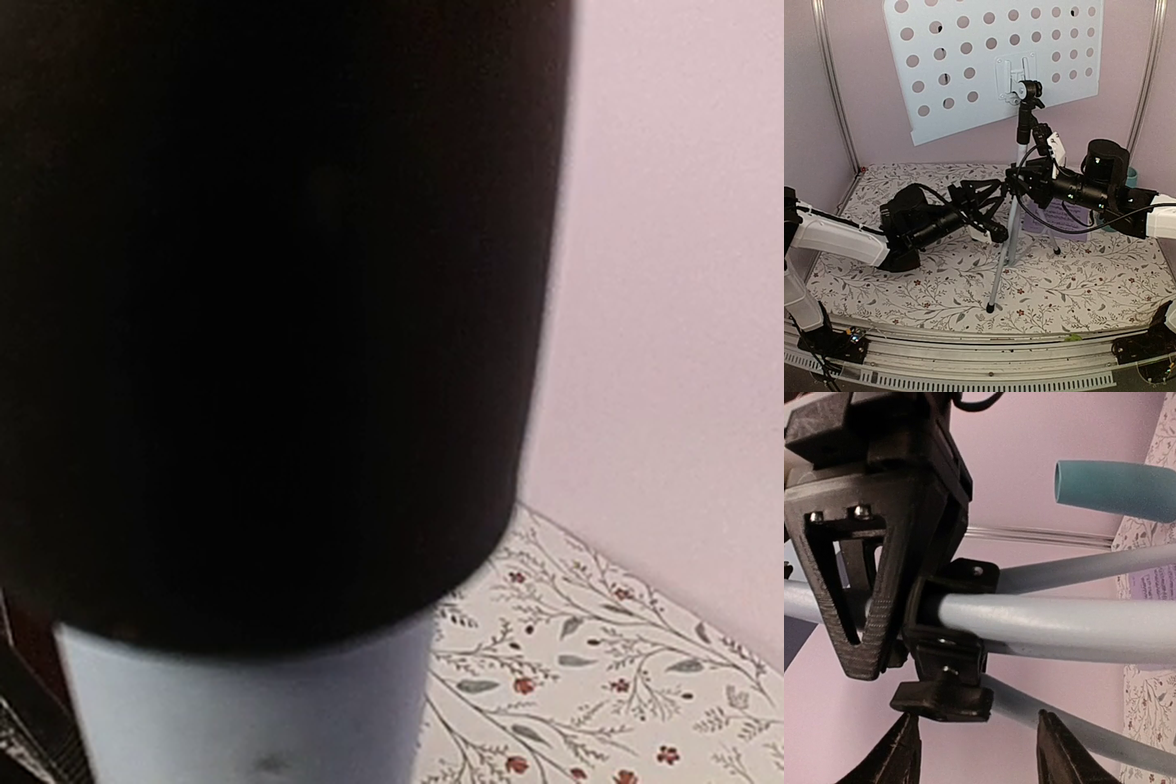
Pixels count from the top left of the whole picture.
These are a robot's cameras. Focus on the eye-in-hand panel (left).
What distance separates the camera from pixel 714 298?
0.560 meters

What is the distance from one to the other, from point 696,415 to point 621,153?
0.208m

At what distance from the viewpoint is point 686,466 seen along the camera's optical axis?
613 millimetres

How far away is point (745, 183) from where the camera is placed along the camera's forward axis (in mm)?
516

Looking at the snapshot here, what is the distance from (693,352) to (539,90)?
0.591m

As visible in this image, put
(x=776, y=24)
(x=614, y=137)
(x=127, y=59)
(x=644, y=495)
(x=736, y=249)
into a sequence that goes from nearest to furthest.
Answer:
(x=127, y=59) < (x=776, y=24) < (x=736, y=249) < (x=614, y=137) < (x=644, y=495)

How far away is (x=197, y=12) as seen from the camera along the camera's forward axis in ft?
0.097

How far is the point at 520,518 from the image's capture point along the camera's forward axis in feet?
2.442

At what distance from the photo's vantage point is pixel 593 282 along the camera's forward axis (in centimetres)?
64.5

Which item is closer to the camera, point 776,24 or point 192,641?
point 192,641

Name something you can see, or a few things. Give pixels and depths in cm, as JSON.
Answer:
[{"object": "black sleeve", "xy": [209, 247], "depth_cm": 3.3}]

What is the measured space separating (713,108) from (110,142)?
1.898 ft

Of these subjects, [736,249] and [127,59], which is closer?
[127,59]

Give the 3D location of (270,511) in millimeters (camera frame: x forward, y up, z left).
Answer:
(37, -6, 6)

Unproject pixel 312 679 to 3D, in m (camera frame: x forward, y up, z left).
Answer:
(0.042, -0.016, 0.004)

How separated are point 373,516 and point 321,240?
0.046 feet

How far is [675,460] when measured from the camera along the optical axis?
61.9cm

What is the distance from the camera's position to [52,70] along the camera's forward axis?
0.030m
